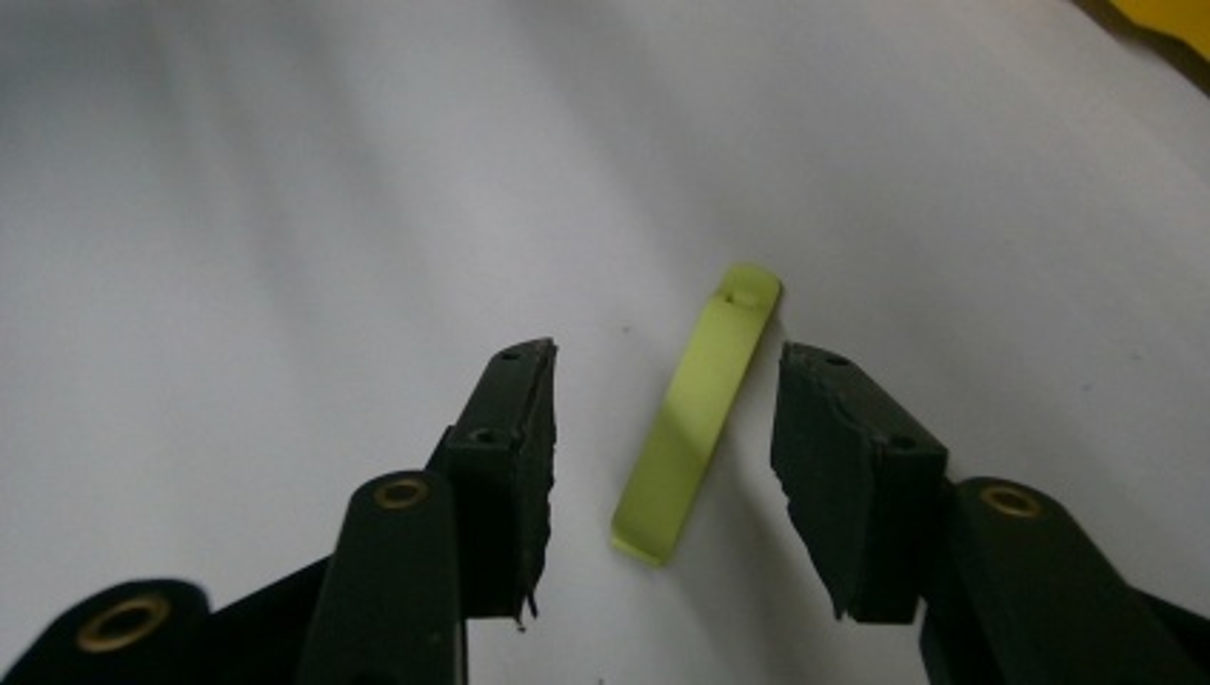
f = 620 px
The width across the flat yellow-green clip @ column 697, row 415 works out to 1.2 centimetres.
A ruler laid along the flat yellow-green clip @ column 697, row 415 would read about 6.8 centimetres.
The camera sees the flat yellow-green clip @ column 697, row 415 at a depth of 12.4 centimetres.
